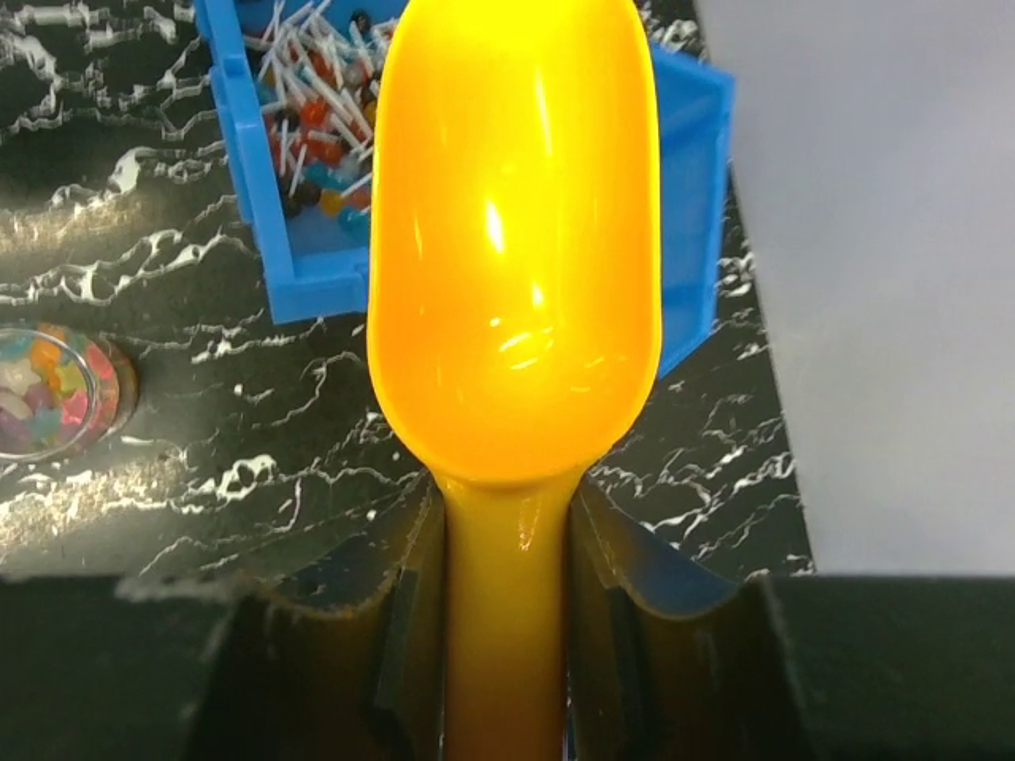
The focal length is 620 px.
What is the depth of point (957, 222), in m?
0.461
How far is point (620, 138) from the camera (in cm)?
11.5
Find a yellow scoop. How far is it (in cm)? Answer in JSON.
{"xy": [513, 324], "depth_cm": 11.7}
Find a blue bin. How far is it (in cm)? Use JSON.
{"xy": [689, 86], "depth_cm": 48.0}
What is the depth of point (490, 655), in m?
0.110
